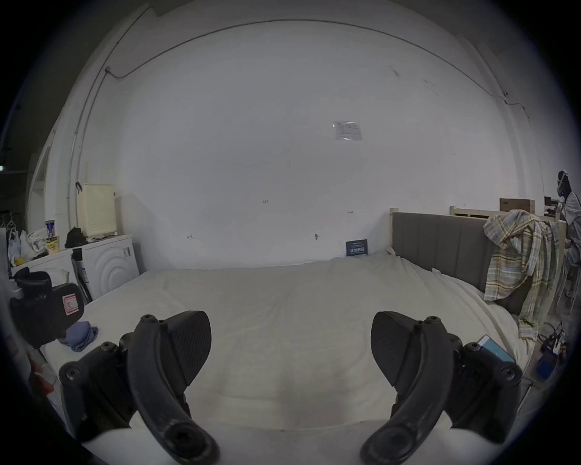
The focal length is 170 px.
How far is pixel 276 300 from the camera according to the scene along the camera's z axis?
0.694 metres

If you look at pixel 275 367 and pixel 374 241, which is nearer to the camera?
pixel 275 367

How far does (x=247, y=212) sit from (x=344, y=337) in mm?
1002

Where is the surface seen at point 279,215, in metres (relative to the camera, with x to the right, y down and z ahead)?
(-0.079, -0.123, 1.201)

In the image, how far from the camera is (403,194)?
46.59 inches

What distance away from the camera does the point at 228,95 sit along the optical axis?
1062mm

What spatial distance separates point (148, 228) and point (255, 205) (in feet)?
3.393

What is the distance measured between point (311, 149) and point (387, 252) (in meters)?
0.938

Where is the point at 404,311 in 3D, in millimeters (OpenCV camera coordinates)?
(401, 275, 479)

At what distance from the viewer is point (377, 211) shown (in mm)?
1205

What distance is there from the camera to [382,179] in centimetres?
117.3

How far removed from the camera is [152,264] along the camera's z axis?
49.06 inches

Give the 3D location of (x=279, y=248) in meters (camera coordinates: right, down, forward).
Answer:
(-0.079, 0.116, 1.230)

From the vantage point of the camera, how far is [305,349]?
0.410 metres

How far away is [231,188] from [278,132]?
1.743ft

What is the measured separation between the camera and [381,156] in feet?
3.771

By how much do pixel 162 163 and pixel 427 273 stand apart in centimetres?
199.7

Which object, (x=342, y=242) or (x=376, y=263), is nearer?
(x=376, y=263)

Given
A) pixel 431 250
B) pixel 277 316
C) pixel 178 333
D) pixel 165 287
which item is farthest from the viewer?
pixel 165 287

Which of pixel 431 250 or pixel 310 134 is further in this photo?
pixel 310 134

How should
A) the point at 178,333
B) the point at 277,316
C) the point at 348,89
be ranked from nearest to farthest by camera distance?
the point at 178,333, the point at 277,316, the point at 348,89

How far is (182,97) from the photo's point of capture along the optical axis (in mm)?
1041

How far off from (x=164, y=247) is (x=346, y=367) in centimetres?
153.1
